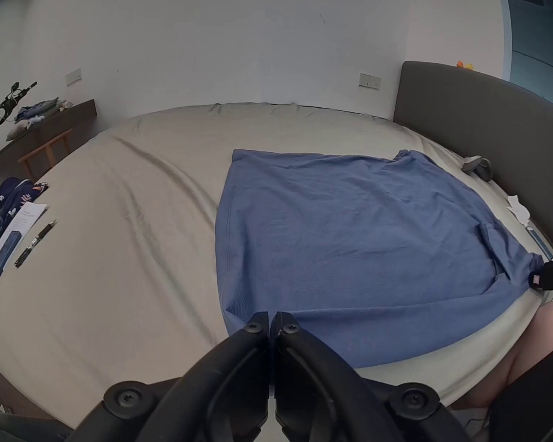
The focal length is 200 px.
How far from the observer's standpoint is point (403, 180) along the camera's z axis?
0.430 m

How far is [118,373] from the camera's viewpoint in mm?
116

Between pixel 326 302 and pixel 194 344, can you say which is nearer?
pixel 194 344

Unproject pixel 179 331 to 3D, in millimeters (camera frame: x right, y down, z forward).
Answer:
(-93, 107, 164)

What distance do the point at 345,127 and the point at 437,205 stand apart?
594mm

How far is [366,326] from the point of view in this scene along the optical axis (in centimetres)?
17.6

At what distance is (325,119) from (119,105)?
4.554 feet

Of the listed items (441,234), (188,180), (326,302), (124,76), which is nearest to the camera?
(326,302)

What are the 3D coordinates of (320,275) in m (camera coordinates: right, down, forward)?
(0.050, 0.063, 0.226)

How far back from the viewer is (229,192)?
348mm

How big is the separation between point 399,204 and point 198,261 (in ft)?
1.192

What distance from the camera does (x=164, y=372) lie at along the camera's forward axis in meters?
0.131

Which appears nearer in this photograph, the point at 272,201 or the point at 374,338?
the point at 374,338

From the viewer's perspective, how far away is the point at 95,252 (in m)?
0.222

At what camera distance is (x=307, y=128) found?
733 mm

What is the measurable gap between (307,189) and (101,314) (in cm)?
36.8

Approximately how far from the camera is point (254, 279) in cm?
21.6

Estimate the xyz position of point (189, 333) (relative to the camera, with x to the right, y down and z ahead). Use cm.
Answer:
(-8.2, 10.7, 16.4)

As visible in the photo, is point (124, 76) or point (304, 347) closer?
point (304, 347)

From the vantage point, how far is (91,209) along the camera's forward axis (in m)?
0.299

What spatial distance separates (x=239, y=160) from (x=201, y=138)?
24.2 centimetres

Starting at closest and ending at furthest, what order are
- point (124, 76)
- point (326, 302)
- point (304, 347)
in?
1. point (304, 347)
2. point (326, 302)
3. point (124, 76)

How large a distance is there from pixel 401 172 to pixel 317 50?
112.6 cm
